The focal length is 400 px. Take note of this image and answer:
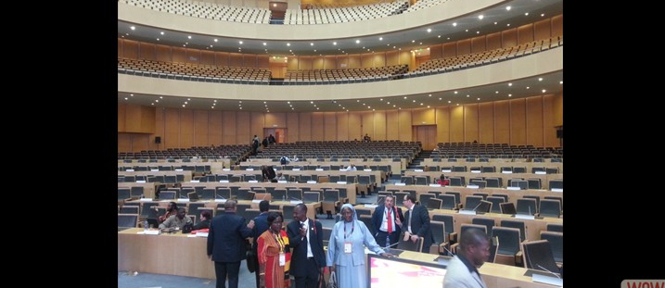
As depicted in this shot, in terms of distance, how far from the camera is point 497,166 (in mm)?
13935

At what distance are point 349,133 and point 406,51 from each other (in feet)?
23.8

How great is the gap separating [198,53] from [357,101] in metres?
12.1

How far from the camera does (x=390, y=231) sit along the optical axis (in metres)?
5.99

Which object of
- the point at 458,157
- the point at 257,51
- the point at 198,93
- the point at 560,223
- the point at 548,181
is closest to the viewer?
the point at 560,223

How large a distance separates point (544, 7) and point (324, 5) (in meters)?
18.3

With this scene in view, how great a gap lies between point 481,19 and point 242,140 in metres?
18.1

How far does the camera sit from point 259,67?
2967 cm

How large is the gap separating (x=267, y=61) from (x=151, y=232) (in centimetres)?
2438

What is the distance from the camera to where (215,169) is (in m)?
17.5

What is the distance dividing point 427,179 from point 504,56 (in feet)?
43.3

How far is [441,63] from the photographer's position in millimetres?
25224

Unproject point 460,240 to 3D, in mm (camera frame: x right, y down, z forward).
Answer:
(763, 574, 2345)

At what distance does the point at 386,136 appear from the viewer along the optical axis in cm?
2881

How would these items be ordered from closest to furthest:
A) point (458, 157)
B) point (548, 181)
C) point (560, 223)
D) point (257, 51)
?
1. point (560, 223)
2. point (548, 181)
3. point (458, 157)
4. point (257, 51)

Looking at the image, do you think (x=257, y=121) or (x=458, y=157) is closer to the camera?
(x=458, y=157)

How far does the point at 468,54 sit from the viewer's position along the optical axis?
25.5 metres

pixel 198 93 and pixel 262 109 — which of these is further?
pixel 262 109

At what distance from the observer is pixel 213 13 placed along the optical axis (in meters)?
26.5

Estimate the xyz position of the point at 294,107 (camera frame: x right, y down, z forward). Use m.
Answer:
(-2.62, -2.50, 27.54)

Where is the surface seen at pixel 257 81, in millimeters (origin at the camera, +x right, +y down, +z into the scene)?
(-4487, -3772, 23868)

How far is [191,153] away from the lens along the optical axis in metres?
22.4
